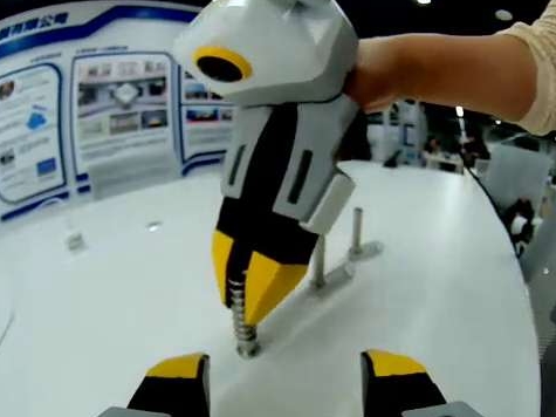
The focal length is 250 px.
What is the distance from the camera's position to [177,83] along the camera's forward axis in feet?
6.42

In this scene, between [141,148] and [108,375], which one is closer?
[108,375]

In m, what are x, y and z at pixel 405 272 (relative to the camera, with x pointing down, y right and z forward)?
(0.069, 0.145, 0.248)

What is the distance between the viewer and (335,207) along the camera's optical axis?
0.368 feet

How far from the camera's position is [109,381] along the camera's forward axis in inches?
4.44

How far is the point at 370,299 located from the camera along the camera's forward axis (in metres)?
0.21

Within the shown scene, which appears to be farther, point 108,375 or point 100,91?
point 100,91

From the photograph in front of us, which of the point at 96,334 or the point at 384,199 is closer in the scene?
the point at 96,334

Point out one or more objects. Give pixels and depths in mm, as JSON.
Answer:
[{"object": "spring", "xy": [239, 310], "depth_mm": 140}]

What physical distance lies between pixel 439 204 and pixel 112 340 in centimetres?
69.0

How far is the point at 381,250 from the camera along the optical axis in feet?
0.98

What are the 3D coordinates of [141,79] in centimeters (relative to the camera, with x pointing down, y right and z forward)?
(-115.0, -115.9, 169.7)

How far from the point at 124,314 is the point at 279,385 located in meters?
0.16

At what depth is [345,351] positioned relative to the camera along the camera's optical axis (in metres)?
0.15

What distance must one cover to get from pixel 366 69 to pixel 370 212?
38.7 centimetres

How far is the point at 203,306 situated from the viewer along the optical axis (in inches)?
8.19

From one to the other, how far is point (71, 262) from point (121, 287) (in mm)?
158

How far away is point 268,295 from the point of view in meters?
0.12
